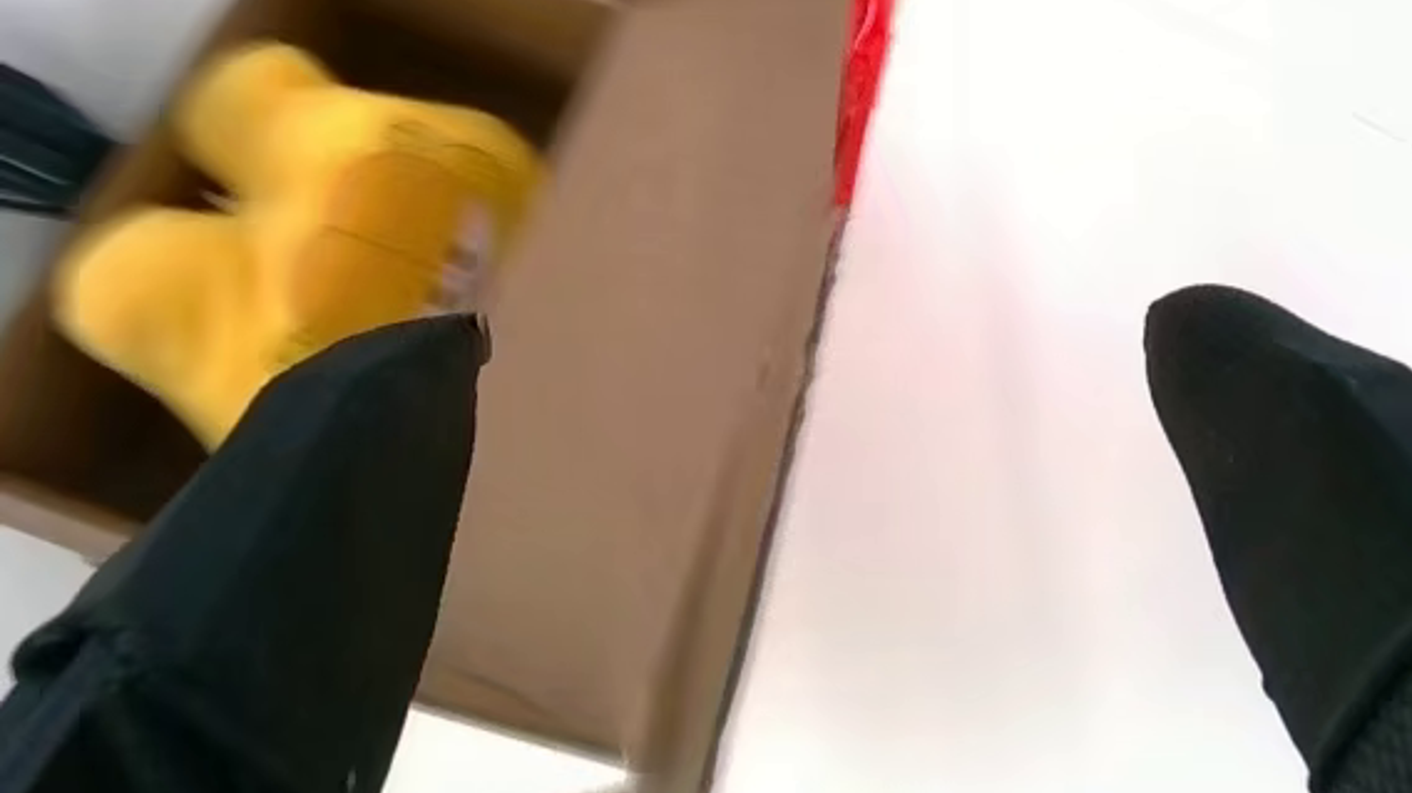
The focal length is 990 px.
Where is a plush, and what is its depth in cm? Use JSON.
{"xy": [374, 212], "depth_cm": 21.1}
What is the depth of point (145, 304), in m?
0.199
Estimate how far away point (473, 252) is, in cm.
22.0
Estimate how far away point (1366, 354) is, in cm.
7.6
